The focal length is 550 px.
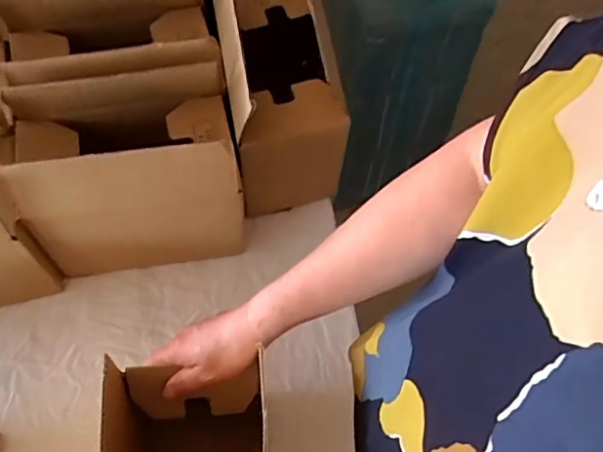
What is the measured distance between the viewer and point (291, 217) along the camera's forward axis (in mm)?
760

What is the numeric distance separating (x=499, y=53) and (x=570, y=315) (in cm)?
180.9

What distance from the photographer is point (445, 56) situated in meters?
1.235

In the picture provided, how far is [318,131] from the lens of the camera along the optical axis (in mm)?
619

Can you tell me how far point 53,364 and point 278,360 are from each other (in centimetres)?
27.5

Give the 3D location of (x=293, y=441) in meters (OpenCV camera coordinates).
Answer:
(-0.011, 0.252, 0.613)

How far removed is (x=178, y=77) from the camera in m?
0.584

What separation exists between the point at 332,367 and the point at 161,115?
363mm

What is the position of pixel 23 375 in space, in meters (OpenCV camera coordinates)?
(-0.335, 0.181, 0.622)

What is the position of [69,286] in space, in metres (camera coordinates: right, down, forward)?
(-0.301, 0.081, 0.685)

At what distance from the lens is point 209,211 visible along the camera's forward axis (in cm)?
58.8

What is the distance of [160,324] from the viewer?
2.204 feet

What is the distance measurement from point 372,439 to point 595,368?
0.237m

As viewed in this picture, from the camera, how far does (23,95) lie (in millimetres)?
553

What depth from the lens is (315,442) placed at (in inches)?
24.43

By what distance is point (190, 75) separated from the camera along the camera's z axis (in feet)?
1.927

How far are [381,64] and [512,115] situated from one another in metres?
0.870
